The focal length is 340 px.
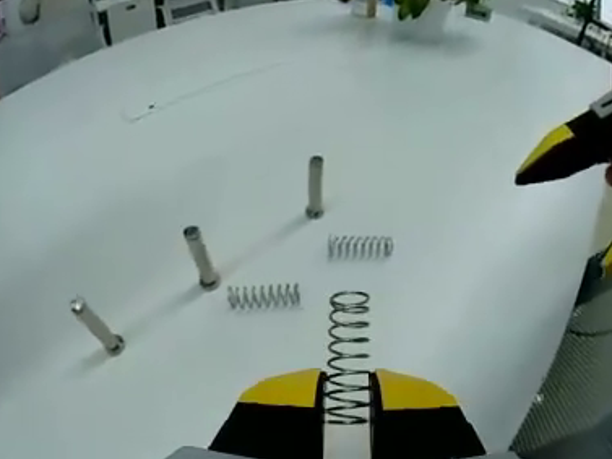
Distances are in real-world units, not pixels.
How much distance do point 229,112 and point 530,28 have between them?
1.666 m

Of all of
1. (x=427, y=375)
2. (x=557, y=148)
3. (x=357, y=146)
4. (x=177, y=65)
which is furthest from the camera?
(x=177, y=65)

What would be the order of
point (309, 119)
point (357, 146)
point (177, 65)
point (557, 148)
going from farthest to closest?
point (177, 65)
point (309, 119)
point (357, 146)
point (557, 148)

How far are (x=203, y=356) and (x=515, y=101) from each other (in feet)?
2.033

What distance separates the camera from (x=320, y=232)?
29.5 centimetres

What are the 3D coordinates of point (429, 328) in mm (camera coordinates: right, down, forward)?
(87, 72, 228)

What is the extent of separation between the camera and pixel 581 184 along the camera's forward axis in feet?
1.129

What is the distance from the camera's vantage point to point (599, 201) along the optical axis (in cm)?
31.9

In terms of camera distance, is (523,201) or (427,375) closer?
(427,375)

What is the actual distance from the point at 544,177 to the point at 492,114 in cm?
35.9

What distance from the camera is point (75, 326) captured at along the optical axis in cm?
22.8

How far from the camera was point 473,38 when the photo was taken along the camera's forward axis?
2.754ft

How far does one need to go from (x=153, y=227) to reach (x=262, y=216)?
0.345ft

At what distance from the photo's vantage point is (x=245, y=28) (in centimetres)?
80.7

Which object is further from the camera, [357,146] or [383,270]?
[357,146]

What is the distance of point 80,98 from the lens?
1.774 ft

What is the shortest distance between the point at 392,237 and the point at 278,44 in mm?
581

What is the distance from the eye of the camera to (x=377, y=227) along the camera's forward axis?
29.7 centimetres

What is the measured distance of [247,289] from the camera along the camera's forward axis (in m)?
0.256

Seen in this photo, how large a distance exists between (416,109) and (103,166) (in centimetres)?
43.5

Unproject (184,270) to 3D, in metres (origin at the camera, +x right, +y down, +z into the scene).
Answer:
(-0.100, 0.033, 0.269)

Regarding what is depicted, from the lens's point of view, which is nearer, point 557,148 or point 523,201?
point 557,148

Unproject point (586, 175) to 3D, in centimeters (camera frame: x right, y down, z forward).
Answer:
(38.7, -7.2, 35.6)
